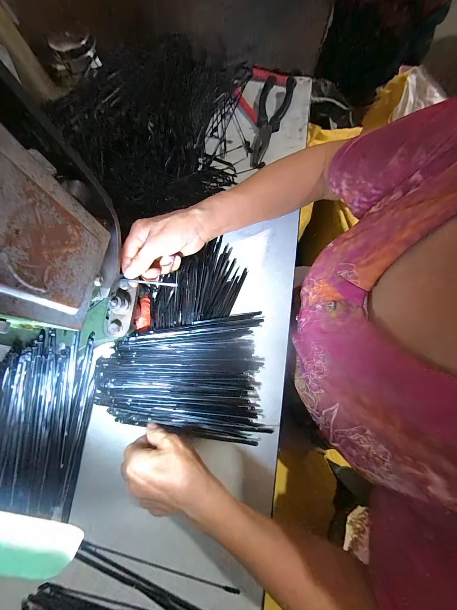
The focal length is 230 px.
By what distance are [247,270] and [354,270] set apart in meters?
0.16

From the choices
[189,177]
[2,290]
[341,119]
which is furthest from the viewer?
[341,119]

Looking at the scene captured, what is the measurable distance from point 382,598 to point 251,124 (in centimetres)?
63.6

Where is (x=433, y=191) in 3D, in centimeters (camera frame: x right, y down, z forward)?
(16.2, -9.0, 18.2)

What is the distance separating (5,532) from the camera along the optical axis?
11.2 centimetres

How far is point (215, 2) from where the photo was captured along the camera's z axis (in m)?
0.41

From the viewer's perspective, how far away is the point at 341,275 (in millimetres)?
242

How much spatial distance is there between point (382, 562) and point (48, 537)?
0.29m

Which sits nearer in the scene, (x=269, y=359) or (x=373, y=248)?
(x=373, y=248)

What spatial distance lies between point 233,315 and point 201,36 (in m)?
0.52

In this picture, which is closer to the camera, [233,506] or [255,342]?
[233,506]

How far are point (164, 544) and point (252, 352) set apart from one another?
0.839 ft

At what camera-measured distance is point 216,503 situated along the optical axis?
210mm

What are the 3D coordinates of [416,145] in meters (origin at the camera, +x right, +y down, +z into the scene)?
(0.174, -0.147, 0.213)

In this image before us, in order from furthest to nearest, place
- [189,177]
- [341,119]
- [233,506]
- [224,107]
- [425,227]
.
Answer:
[341,119] → [224,107] → [189,177] → [233,506] → [425,227]

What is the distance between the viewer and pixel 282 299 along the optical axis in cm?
34.2

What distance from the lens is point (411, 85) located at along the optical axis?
1.898 ft

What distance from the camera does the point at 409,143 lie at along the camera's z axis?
21.9 centimetres

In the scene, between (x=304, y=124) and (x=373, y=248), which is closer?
(x=373, y=248)

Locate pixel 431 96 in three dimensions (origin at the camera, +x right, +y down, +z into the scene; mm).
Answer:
(506, -519, 574)

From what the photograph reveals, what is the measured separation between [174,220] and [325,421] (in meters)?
0.28

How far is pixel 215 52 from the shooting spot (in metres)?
0.44

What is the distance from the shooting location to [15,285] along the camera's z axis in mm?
127
